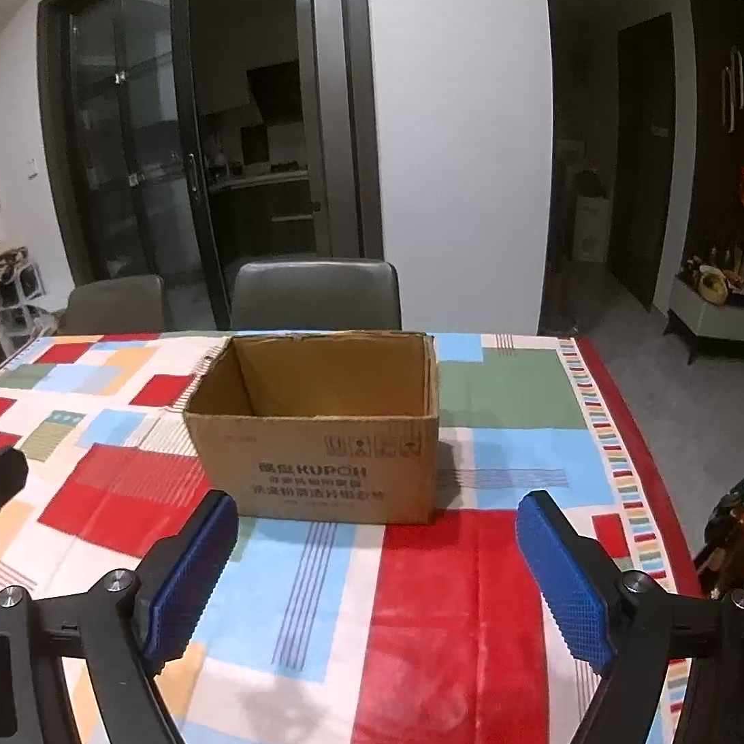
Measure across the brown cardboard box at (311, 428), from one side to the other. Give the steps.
Physical size: about 20.3 cm
Edges: (311, 334), (311, 519)
Size in the image = 519 - 334 = 185 px
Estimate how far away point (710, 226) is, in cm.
177.2
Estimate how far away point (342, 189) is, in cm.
151.8
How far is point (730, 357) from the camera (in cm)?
192.2
